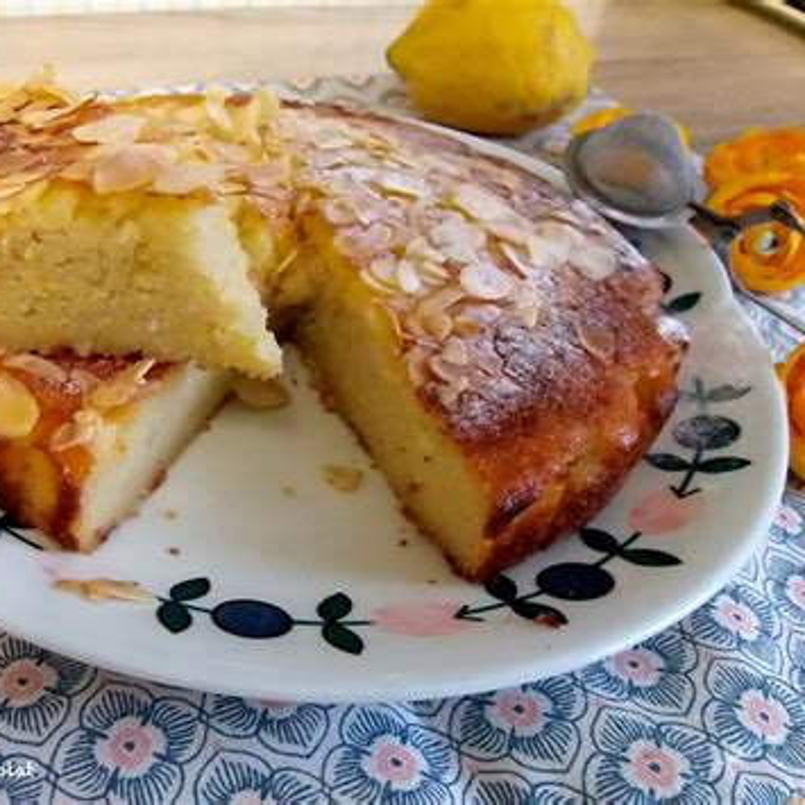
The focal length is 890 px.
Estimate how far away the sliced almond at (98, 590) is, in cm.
19.2
